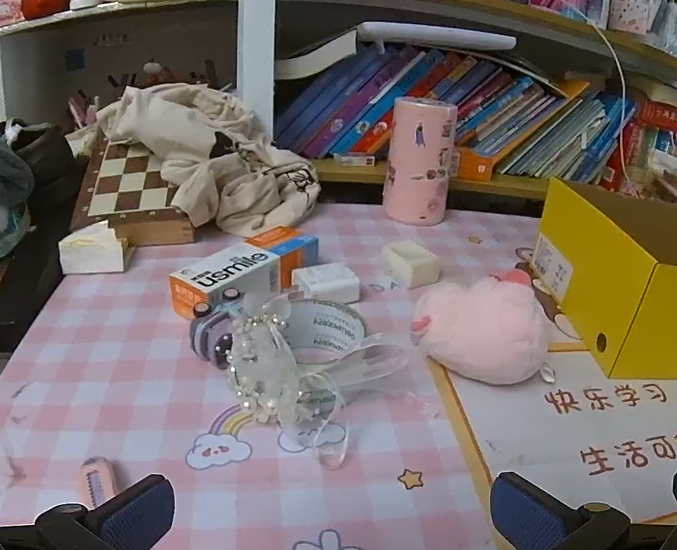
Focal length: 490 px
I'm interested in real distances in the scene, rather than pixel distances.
Say how far the spot at pixel (99, 285) is from the spot at pixel (440, 6).
Approximately 628 mm.
Range to the beaded ribbon?
Approximately 315 mm.
If I'm looking through this camera, how far away is the chessboard?
Approximately 548 mm.
Where along the depth axis is the pink checked cloth at (123, 380), counting from the camera?
Approximately 347 mm.
